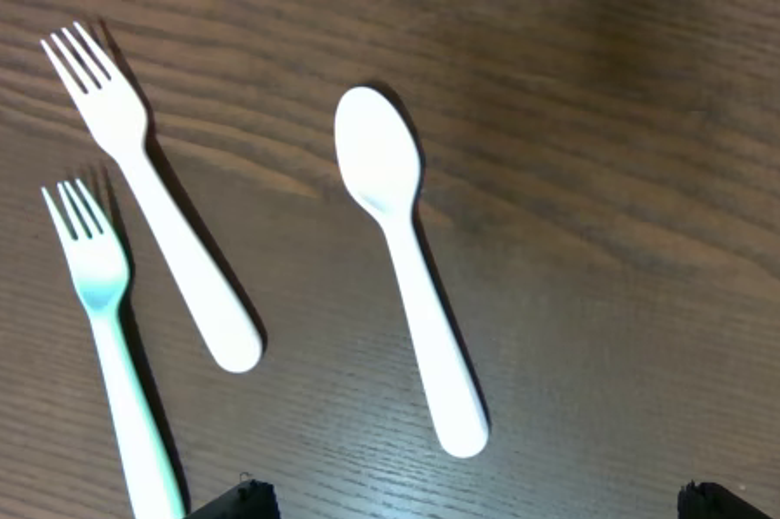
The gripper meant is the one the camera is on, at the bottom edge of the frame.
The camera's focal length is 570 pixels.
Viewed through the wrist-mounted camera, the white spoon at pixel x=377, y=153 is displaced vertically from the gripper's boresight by 2.9 centimeters up.
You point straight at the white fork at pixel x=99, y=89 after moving 16.1 centimeters to the left and 5.3 centimeters up.
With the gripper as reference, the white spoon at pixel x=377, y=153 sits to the left.
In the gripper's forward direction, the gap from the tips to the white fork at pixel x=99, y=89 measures 18.9 centimeters.
